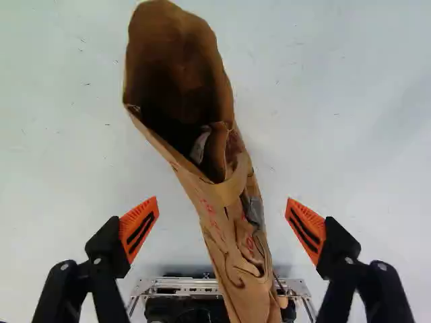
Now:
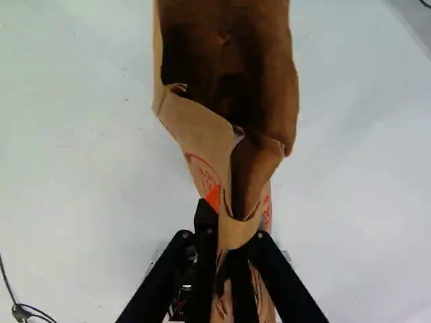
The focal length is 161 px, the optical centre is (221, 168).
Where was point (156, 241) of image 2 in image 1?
[141, 265]
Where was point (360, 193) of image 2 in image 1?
[400, 209]
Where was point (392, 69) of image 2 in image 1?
out of view
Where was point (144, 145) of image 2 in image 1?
[116, 148]
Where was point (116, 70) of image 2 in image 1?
[70, 43]
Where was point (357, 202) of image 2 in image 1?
[395, 220]
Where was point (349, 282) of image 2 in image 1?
hidden
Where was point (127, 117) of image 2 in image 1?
[90, 110]
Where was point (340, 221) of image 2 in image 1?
[371, 242]
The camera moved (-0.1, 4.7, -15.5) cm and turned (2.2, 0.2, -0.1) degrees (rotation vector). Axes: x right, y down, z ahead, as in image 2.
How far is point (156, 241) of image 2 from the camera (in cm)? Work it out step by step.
In image 1: (141, 265)
Lens distortion: small
Corrected for the turn = (141, 265) rotated by (-2.2, -0.2, 0.1) degrees = (138, 274)
Parallax in y = 274 - 241 = 33 px
Pixels from centre = 274 - 168 = 106 px
Depth = (focal length × move down - pixels from centre × move ahead) / parallax = (161 × 4.7 - 106 × (-15.5)) / 33 = (756.7 - (-1643)) / 33 = 2399.7 / 33 = 72.7 cm
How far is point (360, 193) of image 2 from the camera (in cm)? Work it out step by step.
In image 1: (400, 209)
Lens distortion: too large to triangulate
Depth ≈ 63.1 cm
